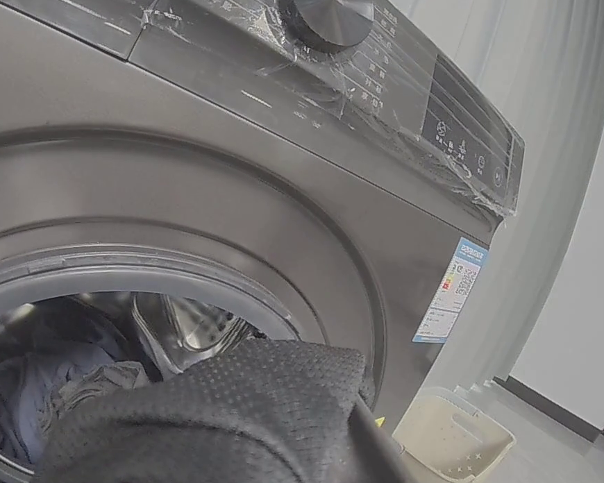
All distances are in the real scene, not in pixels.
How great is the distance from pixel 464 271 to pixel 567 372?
7.227 ft

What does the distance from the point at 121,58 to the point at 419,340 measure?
34.4 cm

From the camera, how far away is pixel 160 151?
0.18 m

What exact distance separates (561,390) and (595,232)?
3.199 ft

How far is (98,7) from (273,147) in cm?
11.7

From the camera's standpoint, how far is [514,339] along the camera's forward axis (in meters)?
1.96

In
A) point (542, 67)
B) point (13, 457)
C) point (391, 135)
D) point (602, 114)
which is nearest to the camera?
point (391, 135)

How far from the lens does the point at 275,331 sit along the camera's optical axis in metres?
0.25

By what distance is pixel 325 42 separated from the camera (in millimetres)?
173

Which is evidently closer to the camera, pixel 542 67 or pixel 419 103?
pixel 419 103

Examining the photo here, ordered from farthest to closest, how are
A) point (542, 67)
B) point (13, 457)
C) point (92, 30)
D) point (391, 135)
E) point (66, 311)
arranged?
1. point (542, 67)
2. point (66, 311)
3. point (13, 457)
4. point (391, 135)
5. point (92, 30)

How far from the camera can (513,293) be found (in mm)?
1736

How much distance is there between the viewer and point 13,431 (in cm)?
34.2

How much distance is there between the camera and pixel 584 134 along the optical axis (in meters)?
1.70

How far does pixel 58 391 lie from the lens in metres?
0.38

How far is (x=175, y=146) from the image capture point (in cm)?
17.8

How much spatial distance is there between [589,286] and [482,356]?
0.83 metres

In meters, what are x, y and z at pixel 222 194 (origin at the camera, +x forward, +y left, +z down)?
(0.205, 0.046, -0.027)

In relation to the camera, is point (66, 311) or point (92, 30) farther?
point (66, 311)

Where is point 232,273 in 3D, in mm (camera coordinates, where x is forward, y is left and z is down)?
(226, 43, 21)

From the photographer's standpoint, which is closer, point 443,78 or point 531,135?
point 443,78

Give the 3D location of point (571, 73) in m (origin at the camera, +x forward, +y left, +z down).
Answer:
(1.434, -1.386, -0.792)

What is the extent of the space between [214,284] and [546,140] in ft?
5.83
